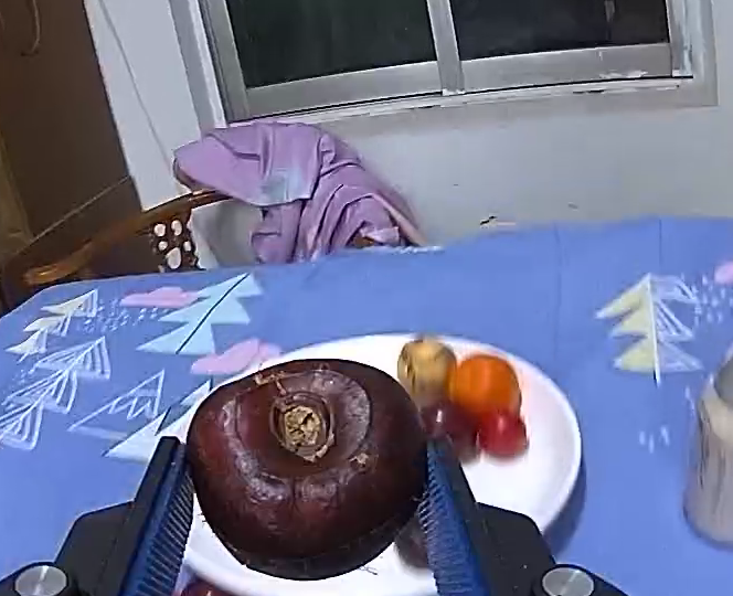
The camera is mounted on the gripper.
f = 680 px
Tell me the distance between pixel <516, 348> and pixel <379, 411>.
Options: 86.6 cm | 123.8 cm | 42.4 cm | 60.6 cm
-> 42.4 cm
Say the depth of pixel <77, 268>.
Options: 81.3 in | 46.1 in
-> 46.1 in
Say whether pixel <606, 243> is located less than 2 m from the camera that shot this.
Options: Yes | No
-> Yes
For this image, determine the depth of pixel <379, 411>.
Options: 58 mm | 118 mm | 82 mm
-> 118 mm
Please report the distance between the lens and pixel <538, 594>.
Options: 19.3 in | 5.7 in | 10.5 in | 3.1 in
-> 3.1 in
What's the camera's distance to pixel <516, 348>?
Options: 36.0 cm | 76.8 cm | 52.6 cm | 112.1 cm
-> 52.6 cm
